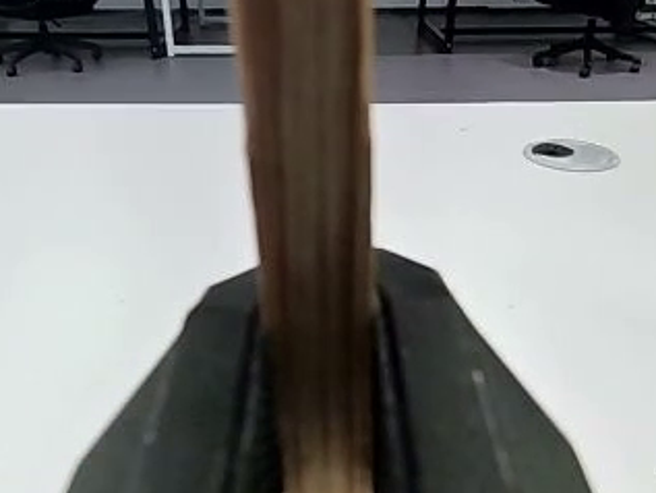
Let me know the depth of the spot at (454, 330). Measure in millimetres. The camera is 72 millimetres from the spot at (454, 330).
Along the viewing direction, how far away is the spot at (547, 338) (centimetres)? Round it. About 24 centimetres.
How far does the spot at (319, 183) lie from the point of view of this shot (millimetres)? Around 64 millimetres.
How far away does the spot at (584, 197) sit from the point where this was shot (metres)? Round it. It's about 0.36 metres away.
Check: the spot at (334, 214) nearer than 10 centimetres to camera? yep
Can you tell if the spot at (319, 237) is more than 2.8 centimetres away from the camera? yep
